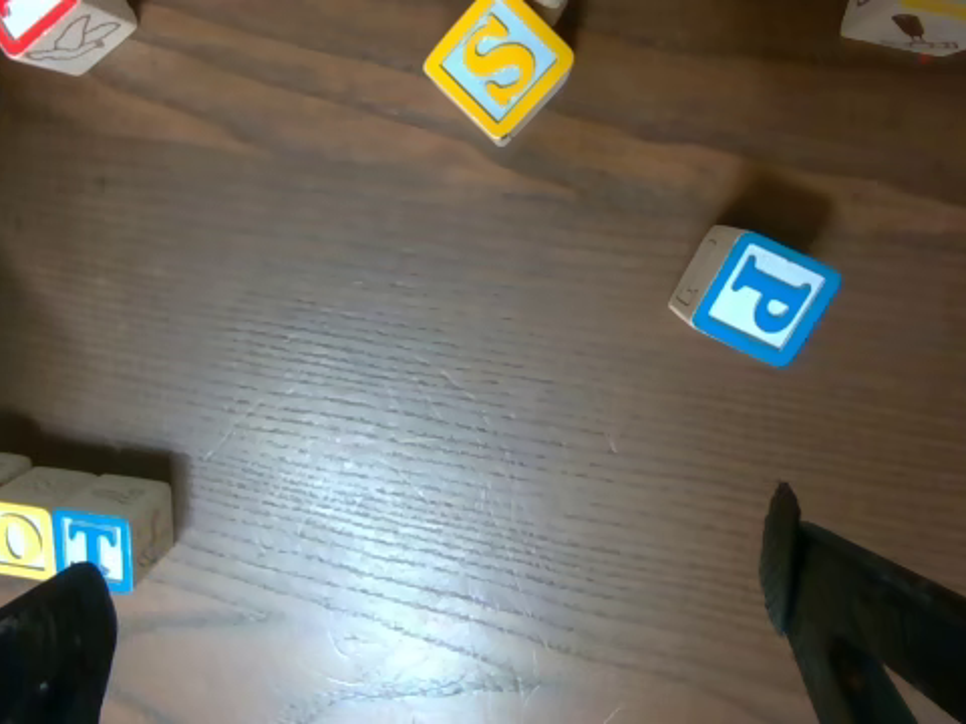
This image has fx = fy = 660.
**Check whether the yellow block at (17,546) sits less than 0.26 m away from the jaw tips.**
yes

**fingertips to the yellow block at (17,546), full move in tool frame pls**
left: 0.147 m; down: 0.088 m; forward: 0.113 m

